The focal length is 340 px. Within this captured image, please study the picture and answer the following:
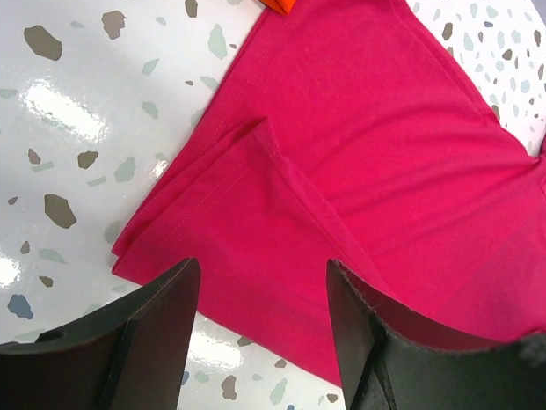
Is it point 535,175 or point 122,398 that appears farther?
point 535,175

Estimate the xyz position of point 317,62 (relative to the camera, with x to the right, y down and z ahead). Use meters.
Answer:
(0.035, -0.111, 0.266)

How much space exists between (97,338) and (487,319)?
0.44 metres

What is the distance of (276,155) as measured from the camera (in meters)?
0.23

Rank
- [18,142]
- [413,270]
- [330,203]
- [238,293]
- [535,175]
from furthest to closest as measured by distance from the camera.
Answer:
1. [535,175]
2. [413,270]
3. [330,203]
4. [238,293]
5. [18,142]

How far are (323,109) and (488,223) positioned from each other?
24.7 cm

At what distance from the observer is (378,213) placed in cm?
30.2

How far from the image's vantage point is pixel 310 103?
10.43 inches

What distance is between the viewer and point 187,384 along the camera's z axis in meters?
0.23

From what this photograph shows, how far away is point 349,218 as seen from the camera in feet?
0.94

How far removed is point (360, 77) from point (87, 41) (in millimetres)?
200

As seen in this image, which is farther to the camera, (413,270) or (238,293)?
(413,270)

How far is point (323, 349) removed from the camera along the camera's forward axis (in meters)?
0.28

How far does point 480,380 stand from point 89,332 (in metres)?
0.07

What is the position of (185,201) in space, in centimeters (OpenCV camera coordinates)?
(-5.5, -0.2, 21.9)

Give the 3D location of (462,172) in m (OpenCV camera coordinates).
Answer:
(0.197, -0.033, 0.350)

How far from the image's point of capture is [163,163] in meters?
0.22

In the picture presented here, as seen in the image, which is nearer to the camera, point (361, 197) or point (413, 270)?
point (361, 197)

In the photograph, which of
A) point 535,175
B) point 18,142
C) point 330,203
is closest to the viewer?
point 18,142

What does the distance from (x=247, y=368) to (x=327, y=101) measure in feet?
0.70

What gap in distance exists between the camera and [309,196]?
253 mm

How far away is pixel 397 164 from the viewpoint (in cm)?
30.9

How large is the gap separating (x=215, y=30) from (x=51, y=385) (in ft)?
0.75
